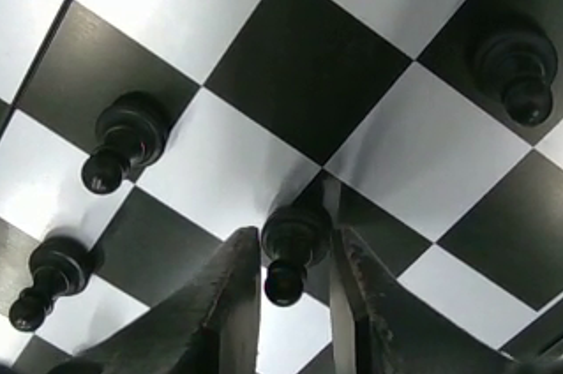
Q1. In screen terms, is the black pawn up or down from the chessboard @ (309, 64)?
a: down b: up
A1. a

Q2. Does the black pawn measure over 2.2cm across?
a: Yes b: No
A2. b

